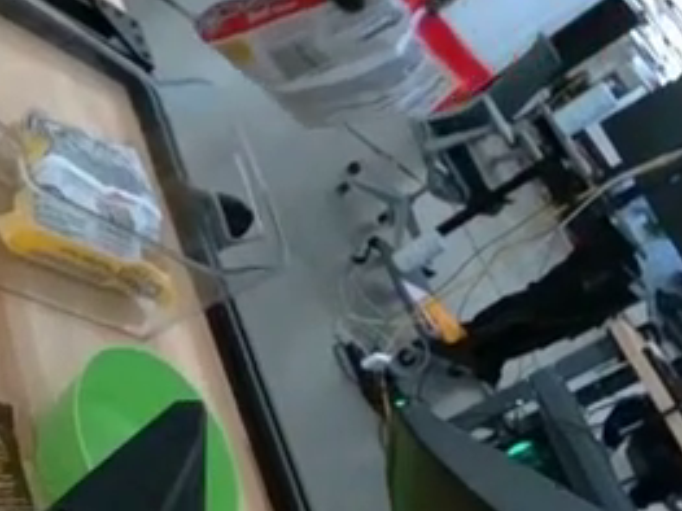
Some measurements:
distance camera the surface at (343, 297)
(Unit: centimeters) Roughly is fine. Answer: 362 centimeters
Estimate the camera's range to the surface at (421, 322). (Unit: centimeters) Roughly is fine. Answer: 372 centimeters
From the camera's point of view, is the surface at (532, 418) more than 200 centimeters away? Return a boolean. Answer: true
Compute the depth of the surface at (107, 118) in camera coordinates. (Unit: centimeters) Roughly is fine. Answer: 68 centimeters
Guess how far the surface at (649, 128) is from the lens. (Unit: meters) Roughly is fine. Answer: 3.37 meters
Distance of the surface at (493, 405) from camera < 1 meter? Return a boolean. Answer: false
